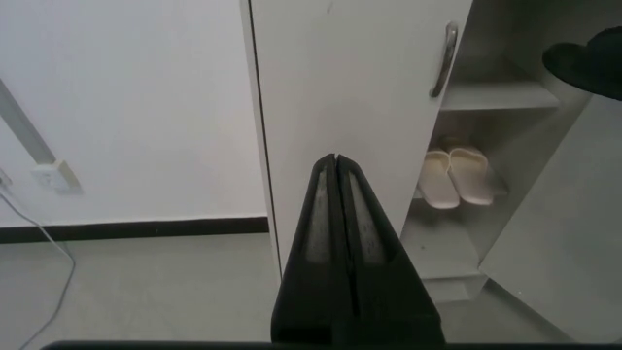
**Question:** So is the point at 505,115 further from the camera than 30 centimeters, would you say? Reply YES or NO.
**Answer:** YES

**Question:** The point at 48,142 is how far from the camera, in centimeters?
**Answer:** Depth: 73.0 centimeters.

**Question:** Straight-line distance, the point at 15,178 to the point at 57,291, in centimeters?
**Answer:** About 31.1 centimeters.

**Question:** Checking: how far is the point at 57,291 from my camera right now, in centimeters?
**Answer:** 84.6 centimeters from the camera.

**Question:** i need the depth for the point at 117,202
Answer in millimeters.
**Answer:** Approximately 868 millimeters.

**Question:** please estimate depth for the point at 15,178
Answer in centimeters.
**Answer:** I'd estimate 79.7 centimeters.

